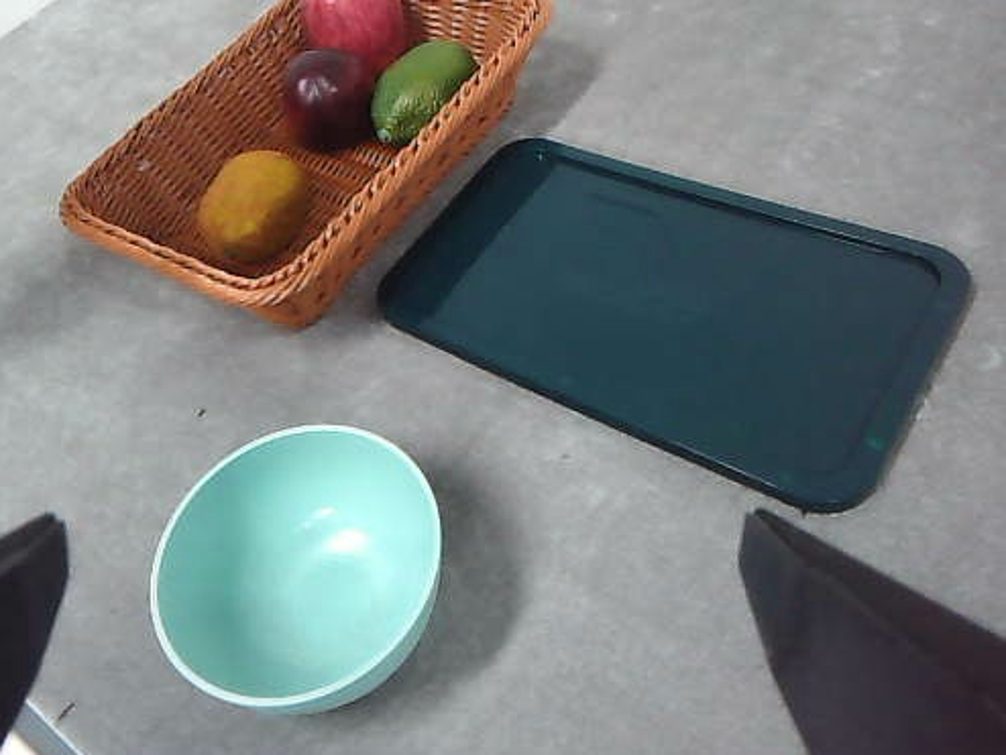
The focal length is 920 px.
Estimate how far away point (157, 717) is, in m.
0.394
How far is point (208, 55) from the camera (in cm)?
73.2
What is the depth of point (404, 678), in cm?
38.1
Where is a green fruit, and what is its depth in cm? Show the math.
Position in the image: (424, 78)
Edge pixels: (375, 126), (459, 43)
Size in the image = sqrt((459 - 375)^2 + (126 - 43)^2) = 118 px
Actual size: about 7.5 cm
Depth = focal length * actual size / size in the image = 920 * 7.5 / 118 = 58.5 cm
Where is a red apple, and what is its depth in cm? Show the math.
Position in the image: (353, 13)
Edge pixels: (309, 38), (401, 7)
Size in the image = sqrt((401 - 309)^2 + (38 - 7)^2) = 97 px
Actual size: about 6.5 cm
Depth = focal length * actual size / size in the image = 920 * 6.5 / 97 = 61.6 cm
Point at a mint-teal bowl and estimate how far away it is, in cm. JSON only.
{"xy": [298, 558], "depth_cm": 41.6}
